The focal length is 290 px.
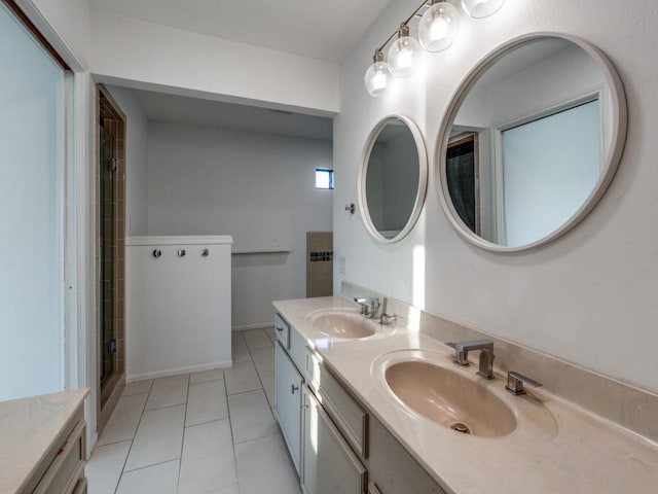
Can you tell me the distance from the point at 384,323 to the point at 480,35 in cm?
128

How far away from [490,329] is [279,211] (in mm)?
3210

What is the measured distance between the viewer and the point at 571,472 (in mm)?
548

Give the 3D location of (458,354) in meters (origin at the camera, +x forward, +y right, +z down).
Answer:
(1.04, 0.47, 0.39)

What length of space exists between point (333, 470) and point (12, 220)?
1801mm

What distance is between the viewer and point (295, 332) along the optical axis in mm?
1481

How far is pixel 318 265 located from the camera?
4066mm

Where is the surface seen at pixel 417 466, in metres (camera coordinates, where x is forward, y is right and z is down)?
(0.63, 0.19, 0.48)

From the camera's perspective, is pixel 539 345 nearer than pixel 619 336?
No

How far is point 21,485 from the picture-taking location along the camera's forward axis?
53 cm

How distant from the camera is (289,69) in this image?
211cm

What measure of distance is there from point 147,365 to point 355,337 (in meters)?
2.05

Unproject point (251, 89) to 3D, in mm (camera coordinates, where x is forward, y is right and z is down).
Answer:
(2004, -537, -1091)

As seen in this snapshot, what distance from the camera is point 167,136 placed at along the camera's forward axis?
3.38 meters

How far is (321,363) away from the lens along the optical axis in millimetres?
1143

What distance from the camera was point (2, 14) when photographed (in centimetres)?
122

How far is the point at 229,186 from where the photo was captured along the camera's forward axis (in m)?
3.65

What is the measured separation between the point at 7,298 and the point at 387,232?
190 cm

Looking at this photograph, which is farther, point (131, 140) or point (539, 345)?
point (131, 140)

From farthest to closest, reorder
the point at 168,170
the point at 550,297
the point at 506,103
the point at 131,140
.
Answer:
1. the point at 168,170
2. the point at 131,140
3. the point at 506,103
4. the point at 550,297

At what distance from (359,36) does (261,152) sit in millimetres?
2163

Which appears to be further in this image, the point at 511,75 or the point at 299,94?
the point at 299,94

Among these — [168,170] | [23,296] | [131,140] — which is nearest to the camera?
[23,296]
